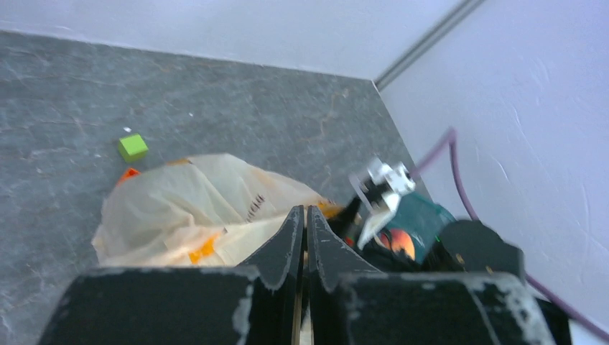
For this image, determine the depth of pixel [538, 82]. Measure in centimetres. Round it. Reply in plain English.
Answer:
The estimated depth of pixel [538, 82] from the camera is 62 cm.
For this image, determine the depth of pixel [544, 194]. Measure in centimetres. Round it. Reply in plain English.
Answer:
The estimated depth of pixel [544, 194] from the camera is 63 cm.
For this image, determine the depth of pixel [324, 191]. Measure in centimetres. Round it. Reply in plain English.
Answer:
The estimated depth of pixel [324, 191] from the camera is 59 cm.
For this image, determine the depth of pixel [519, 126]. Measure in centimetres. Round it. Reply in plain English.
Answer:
The estimated depth of pixel [519, 126] from the camera is 65 cm.
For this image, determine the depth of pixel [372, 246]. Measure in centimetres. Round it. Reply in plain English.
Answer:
The estimated depth of pixel [372, 246] from the camera is 31 cm.
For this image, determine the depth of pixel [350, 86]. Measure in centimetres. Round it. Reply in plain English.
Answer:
The estimated depth of pixel [350, 86] from the camera is 79 cm.
